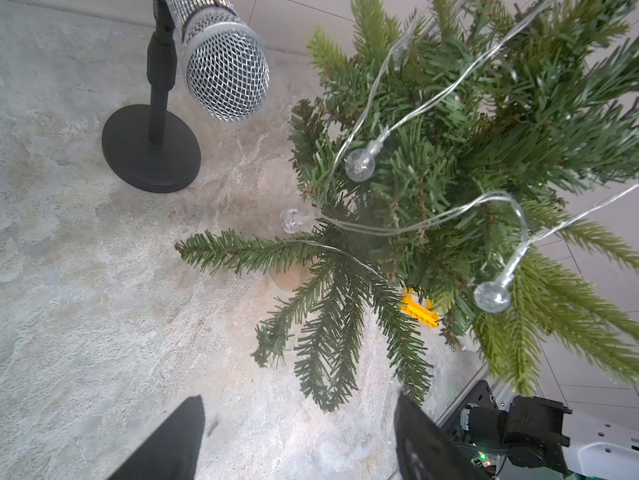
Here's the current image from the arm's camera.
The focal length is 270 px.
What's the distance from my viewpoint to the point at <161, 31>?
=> It's about 22.0 cm away.
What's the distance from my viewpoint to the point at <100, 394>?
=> It's about 24.1 cm away.
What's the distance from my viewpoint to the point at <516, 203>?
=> It's about 15.6 cm away.
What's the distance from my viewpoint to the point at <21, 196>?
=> It's about 25.3 cm away.
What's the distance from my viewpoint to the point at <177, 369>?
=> It's about 28.2 cm away.
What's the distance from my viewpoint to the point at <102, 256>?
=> It's about 27.5 cm away.
